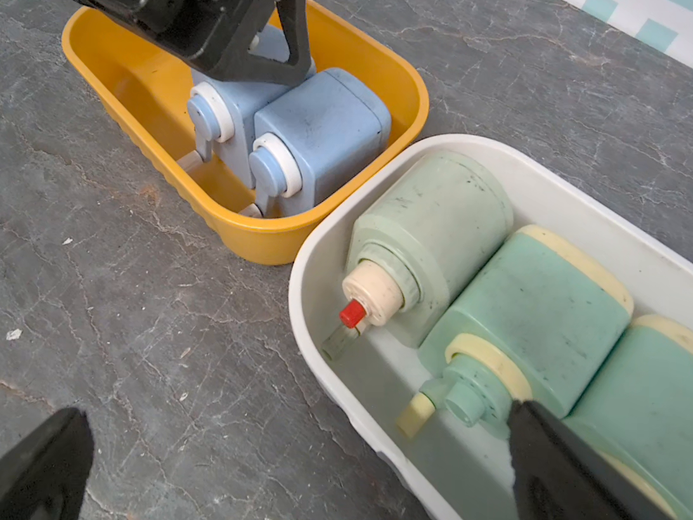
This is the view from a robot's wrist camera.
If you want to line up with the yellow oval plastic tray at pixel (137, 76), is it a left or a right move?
Left, judging by the image.
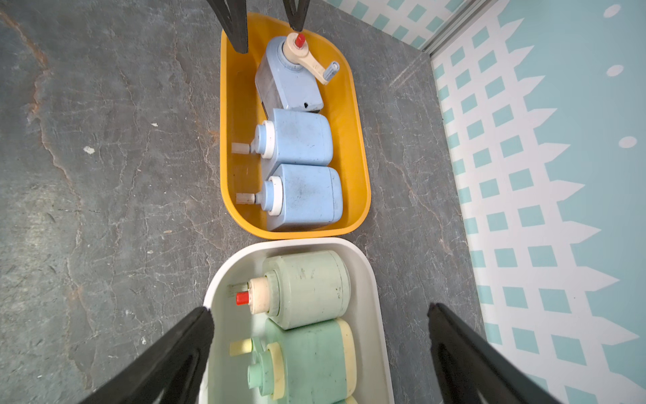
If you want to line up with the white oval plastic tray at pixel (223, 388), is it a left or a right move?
Left, judging by the image.
